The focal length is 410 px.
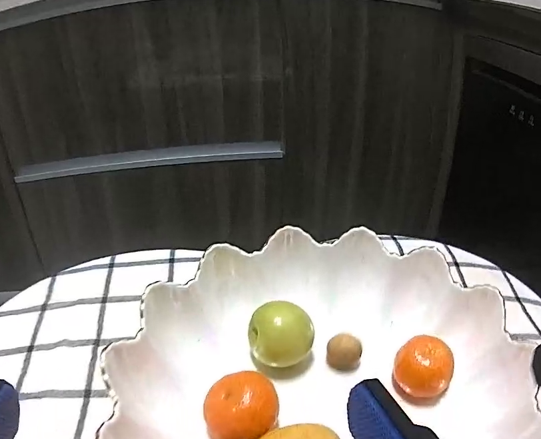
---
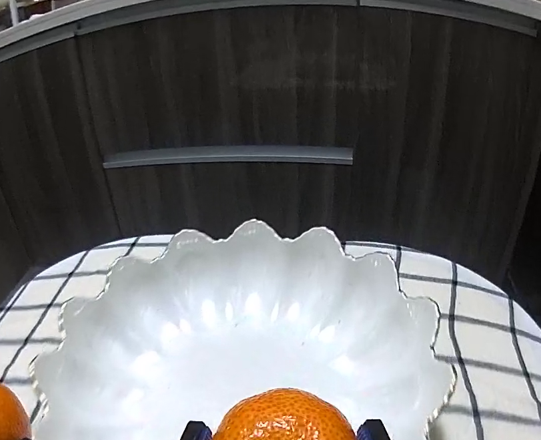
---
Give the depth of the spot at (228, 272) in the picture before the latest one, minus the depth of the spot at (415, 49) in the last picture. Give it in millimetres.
-412

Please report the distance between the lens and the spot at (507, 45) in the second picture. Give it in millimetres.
671

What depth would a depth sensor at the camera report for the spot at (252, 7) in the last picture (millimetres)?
739

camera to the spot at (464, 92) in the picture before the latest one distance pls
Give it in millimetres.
801

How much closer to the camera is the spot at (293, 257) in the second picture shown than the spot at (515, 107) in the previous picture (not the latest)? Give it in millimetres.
280

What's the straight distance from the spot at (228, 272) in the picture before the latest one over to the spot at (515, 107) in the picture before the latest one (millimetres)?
646

